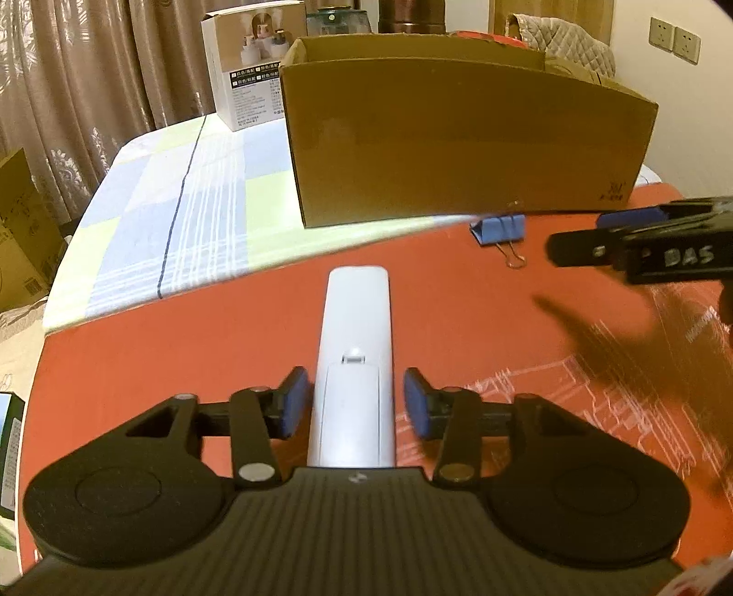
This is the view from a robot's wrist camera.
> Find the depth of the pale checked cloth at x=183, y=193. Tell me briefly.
The depth is 32.5 cm.
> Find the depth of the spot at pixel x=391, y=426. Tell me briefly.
The depth is 14.1 cm.
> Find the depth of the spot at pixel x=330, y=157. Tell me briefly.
The depth is 22.5 cm.
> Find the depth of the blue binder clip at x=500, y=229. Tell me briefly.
The depth is 24.8 cm.
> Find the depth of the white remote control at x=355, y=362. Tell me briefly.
The depth is 16.4 cm.
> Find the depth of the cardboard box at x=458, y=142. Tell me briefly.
The depth is 22.4 cm.
